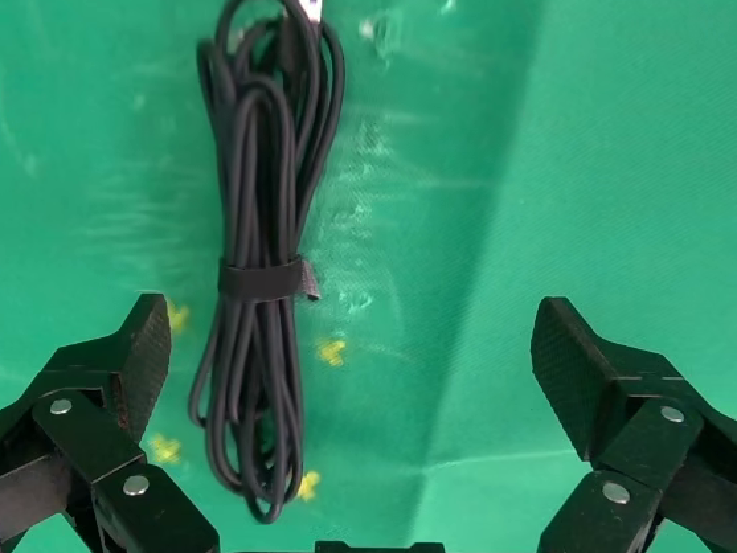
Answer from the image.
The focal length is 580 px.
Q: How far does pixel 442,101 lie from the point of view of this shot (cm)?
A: 18.7 cm.
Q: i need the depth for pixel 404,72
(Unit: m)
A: 0.185 m.
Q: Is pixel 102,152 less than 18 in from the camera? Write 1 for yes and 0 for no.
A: 1
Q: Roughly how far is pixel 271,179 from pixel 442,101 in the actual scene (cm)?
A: 6.1 cm.
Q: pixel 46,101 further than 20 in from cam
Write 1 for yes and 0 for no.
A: 0
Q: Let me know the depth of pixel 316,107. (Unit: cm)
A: 17.2 cm.
